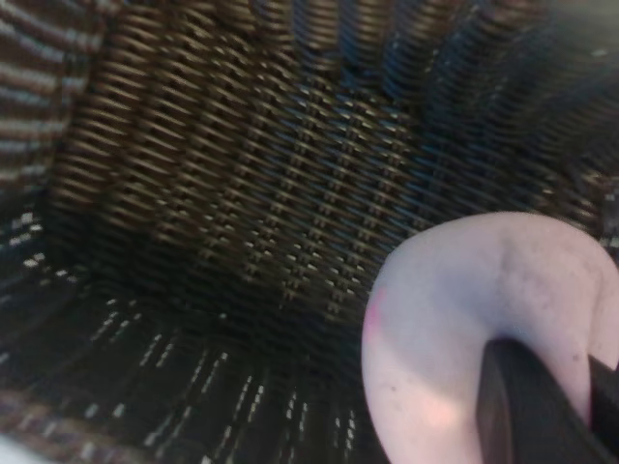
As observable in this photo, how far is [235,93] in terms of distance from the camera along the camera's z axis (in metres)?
0.29

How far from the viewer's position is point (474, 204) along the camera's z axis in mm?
281

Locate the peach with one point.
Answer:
(464, 330)

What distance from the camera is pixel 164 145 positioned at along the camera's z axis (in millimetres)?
292

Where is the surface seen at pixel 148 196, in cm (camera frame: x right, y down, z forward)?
(-9.7, -1.4, 29.3)

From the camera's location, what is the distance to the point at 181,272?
0.29 metres

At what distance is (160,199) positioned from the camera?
29.2cm

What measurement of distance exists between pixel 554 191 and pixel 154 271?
0.23m

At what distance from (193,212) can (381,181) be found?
0.11 m

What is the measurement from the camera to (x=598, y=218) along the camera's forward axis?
275 millimetres

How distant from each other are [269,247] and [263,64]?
0.11m

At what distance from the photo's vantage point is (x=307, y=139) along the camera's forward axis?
11.33 inches

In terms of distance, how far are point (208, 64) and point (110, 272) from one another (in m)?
0.13

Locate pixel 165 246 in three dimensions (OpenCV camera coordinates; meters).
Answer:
(-0.086, 0.015, 0.292)

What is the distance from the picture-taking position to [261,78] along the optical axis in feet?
0.94
